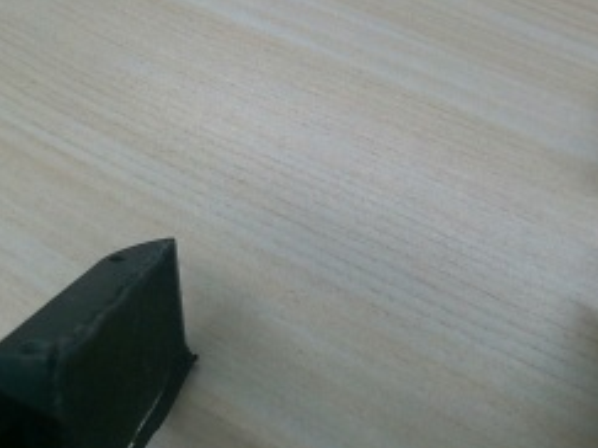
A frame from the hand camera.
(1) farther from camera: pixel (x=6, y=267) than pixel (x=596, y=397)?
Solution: yes
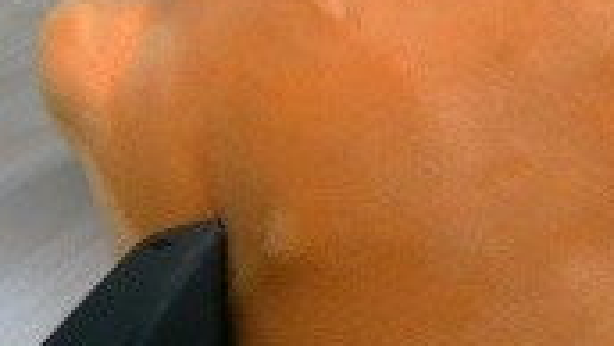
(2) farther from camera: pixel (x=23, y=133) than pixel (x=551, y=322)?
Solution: yes
